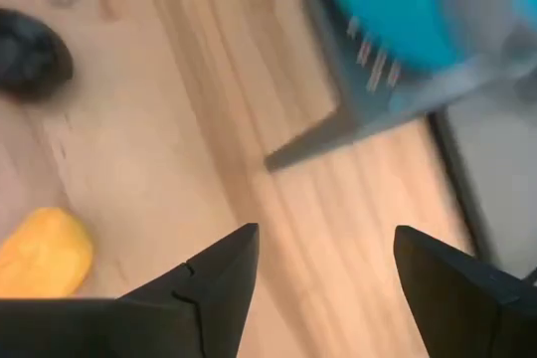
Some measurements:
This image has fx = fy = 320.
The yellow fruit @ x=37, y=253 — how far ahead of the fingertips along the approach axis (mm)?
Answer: 67 mm
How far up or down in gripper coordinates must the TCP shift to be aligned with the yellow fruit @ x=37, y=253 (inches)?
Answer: 2.0 in down
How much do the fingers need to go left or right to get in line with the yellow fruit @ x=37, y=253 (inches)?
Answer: 6.7 in left
